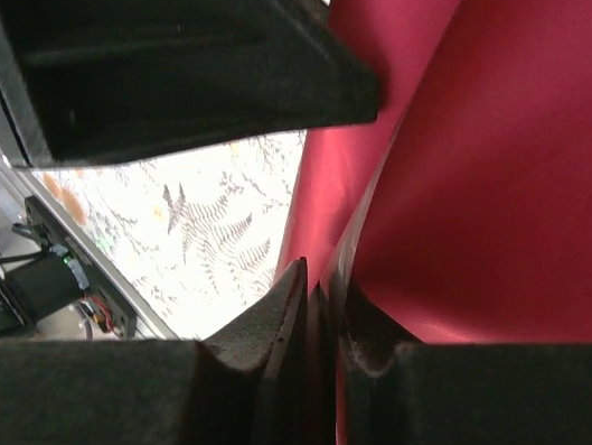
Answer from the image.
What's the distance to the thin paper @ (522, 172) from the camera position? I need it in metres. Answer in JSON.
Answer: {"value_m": 0.15}
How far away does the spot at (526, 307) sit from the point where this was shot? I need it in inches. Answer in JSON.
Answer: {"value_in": 7}
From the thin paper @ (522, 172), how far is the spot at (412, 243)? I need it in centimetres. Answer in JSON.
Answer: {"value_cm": 5}
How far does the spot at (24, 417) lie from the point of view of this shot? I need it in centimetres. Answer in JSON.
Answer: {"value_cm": 3}
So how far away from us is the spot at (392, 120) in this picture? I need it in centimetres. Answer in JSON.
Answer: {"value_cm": 13}
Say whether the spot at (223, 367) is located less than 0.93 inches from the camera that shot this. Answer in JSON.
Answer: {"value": false}
